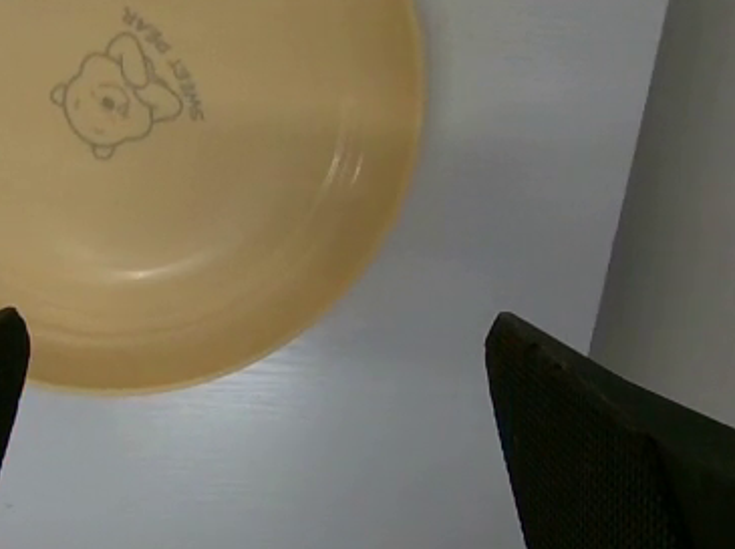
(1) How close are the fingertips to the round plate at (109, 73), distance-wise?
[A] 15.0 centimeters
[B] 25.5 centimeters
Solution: [A]
